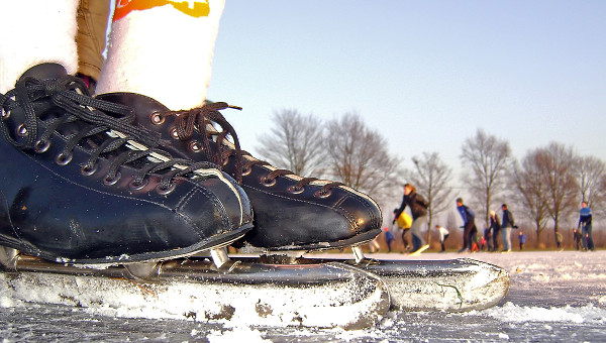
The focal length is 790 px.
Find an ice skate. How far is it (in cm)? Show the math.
Location: (310, 214)
Endpoints: (98, 96), (480, 308)
Size in pixels = sqrt((480 - 98)^2 + (308 - 96)^2) = 437 px
Actual size ≈ 31.8 cm
Depth = focal length * actual size / size in pixels = 790 * 31.8 / 437 = 57.5 cm
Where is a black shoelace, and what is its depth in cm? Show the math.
Location: (223, 150)
Endpoints: (167, 112), (326, 195)
Size in pixels = sqrt((326 - 167)^2 + (195 - 112)^2) = 179 px
Actual size ≈ 13.2 cm
Depth = focal length * actual size / size in pixels = 790 * 13.2 / 179 = 58.3 cm
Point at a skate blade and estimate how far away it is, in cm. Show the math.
Location: (436, 282)
Endpoints: (297, 262), (507, 291)
Size in pixels = sqrt((507 - 297)^2 + (291 - 262)^2) = 212 px
Actual size ≈ 15.0 cm
Depth = focal length * actual size / size in pixels = 790 * 15.0 / 212 = 55.9 cm
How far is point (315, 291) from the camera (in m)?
0.471
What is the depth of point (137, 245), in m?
0.479
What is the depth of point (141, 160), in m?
0.509
